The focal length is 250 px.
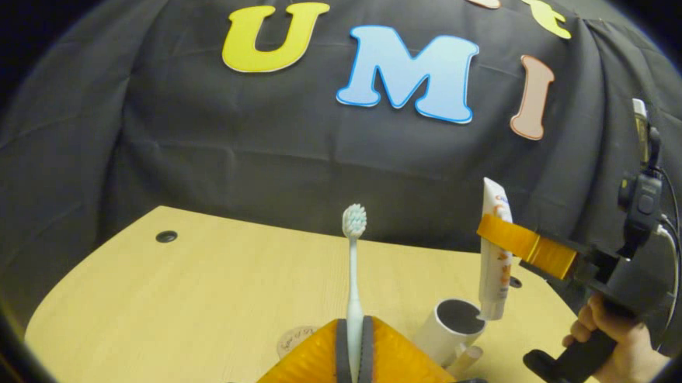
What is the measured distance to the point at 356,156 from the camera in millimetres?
773

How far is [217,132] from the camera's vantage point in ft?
2.604

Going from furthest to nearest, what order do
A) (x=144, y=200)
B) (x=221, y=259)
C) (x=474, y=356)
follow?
1. (x=144, y=200)
2. (x=221, y=259)
3. (x=474, y=356)

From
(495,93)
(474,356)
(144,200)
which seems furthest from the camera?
(144,200)

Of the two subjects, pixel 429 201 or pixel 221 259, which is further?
pixel 429 201

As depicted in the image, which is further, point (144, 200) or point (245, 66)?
point (144, 200)

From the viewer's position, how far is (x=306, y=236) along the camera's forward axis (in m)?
0.696

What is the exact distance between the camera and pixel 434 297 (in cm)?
47.6

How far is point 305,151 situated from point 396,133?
29.2 centimetres

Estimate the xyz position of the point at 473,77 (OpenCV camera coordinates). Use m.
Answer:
(0.414, -0.437, 0.643)

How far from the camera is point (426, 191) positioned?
77.9 centimetres

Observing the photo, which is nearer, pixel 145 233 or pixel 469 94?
pixel 145 233

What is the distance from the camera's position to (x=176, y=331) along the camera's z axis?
263mm

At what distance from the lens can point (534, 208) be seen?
0.710 meters

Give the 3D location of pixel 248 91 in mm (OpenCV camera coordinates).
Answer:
(-311, -389, 740)

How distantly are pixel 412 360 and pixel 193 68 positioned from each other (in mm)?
1077

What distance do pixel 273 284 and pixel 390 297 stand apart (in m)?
0.241

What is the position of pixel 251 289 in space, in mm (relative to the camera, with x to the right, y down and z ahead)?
(-174, 207, 416)

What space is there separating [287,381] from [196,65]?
1056 mm

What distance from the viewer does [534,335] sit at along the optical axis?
31.8cm

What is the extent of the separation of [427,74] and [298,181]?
1.902 feet

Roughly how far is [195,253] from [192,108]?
62.9cm

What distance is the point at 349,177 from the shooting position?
797mm
